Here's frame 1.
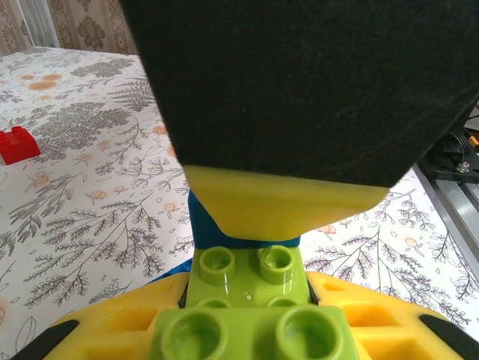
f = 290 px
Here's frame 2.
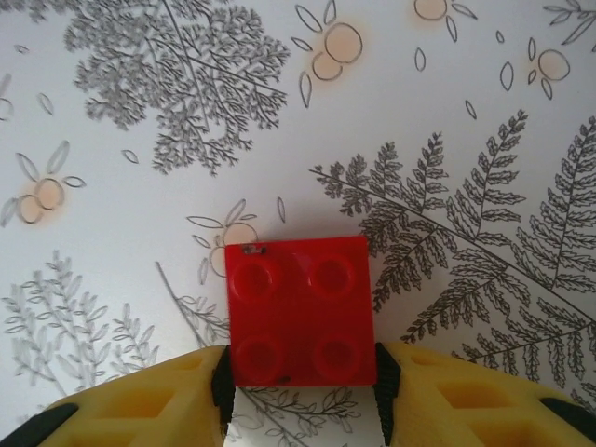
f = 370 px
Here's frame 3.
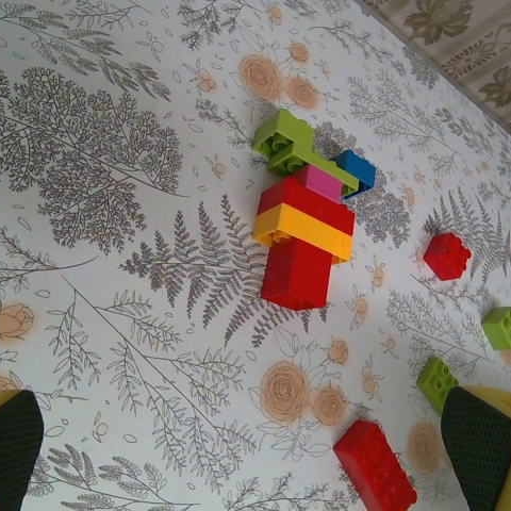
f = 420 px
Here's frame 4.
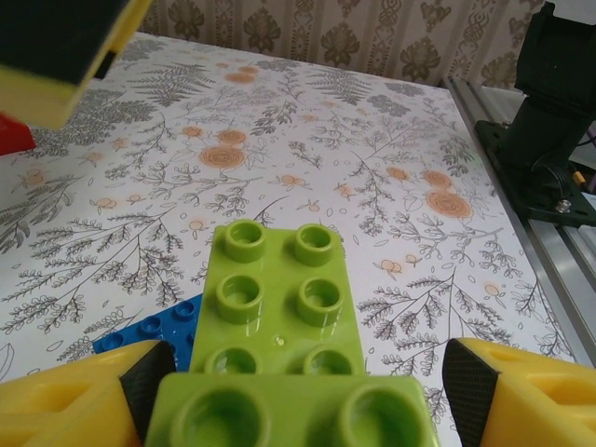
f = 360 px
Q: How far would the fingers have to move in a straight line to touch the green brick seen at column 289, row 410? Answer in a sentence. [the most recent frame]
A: The gap from the gripper tips to the green brick seen at column 289, row 410 is around 4.0 centimeters.
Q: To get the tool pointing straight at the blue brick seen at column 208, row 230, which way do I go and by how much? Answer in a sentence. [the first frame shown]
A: The in-plane displacement between the gripper axis and the blue brick seen at column 208, row 230 amounts to 1.1 centimeters to the left and 2.3 centimeters up.
